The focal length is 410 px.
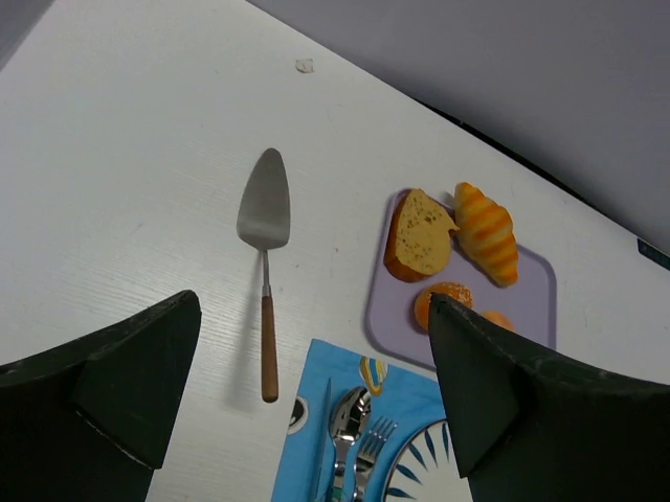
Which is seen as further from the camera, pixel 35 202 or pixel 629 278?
pixel 629 278

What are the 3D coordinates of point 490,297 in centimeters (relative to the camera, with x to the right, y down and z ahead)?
(22.7, 5.9, 57.0)

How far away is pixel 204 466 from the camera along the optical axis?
36.3 cm

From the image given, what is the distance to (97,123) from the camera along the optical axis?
16.16 inches

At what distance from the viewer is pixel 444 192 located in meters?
0.59

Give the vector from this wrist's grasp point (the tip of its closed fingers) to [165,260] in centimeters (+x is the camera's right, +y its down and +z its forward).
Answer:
(-15.2, -1.1, 25.1)

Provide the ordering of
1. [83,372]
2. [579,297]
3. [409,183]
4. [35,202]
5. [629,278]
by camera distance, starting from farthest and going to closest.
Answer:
[629,278] > [579,297] > [409,183] > [35,202] > [83,372]

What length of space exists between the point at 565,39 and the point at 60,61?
0.59 metres

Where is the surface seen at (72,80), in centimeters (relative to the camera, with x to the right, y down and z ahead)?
(-25.8, -17.8, 41.3)

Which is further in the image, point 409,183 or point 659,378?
point 659,378

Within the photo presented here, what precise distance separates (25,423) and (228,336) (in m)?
0.35

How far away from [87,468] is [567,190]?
857mm

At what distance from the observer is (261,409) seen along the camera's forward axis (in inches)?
15.66

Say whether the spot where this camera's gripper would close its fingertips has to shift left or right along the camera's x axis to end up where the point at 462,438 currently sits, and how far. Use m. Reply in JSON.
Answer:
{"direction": "right", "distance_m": 0.042}

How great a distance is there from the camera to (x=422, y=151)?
1.967ft

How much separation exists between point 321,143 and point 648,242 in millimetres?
723

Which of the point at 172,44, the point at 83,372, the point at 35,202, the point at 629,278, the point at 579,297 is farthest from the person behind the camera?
the point at 629,278

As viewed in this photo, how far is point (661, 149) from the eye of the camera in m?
0.64

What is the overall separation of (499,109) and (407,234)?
292mm

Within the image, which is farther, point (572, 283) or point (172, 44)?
point (572, 283)

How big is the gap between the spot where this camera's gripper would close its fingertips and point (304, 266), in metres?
0.31

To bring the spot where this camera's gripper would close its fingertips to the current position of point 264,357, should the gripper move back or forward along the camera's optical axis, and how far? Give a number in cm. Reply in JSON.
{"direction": "forward", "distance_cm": 20.9}

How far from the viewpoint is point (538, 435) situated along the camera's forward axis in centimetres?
7.0

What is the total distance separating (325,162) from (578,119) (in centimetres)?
40.8

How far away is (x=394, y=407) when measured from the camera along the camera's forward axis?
0.46 metres

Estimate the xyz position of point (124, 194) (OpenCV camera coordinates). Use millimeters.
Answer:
(-199, -60, 401)

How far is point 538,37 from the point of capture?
51.8cm
